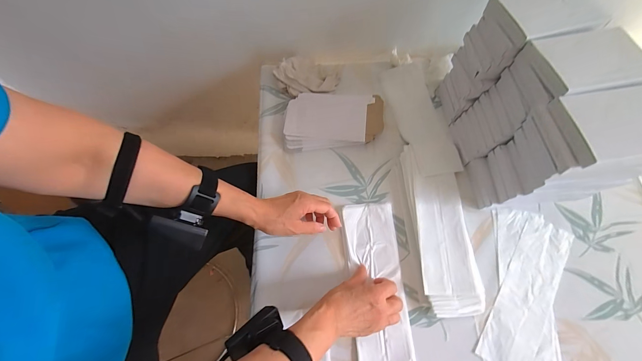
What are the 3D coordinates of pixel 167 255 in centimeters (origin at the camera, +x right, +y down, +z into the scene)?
(-32.0, 15.7, 58.8)

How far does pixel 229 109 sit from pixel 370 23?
0.44 meters

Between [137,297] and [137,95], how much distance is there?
0.49 metres

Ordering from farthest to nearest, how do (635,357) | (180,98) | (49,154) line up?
1. (180,98)
2. (635,357)
3. (49,154)

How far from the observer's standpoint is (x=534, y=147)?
403mm

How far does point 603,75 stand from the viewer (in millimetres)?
326

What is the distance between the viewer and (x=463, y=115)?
509 millimetres

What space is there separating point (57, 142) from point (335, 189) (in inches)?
14.64

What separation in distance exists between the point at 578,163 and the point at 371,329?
0.31 m

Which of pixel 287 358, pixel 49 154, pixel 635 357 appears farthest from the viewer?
pixel 635 357

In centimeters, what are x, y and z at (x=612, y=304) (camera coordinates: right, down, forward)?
(44.2, 18.8, 42.7)

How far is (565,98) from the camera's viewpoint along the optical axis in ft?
1.05

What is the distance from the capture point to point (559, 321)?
1.384ft

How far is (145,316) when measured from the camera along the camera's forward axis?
0.56 metres

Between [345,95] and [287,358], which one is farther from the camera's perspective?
[345,95]

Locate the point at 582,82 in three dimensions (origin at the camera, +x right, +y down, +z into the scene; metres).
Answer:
(0.299, -0.112, 0.323)

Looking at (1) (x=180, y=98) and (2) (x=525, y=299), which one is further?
(1) (x=180, y=98)

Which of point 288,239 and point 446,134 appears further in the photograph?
point 446,134

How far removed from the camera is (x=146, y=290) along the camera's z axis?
572 millimetres

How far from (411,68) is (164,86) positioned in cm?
59.7

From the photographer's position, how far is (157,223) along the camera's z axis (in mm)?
344

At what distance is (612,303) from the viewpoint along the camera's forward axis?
0.43 meters

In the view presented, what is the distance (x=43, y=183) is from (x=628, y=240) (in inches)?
30.95
